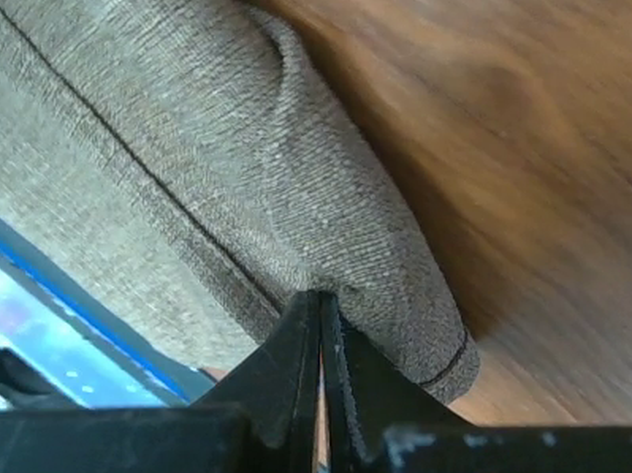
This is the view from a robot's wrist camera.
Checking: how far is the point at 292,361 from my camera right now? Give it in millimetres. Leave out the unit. 99
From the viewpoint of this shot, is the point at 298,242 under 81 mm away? no
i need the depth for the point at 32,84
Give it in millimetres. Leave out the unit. 142
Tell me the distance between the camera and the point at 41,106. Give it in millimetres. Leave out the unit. 146
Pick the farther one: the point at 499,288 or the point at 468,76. point at 499,288
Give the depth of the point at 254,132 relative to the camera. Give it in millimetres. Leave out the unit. 110
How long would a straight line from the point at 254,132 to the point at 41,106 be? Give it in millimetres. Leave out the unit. 65
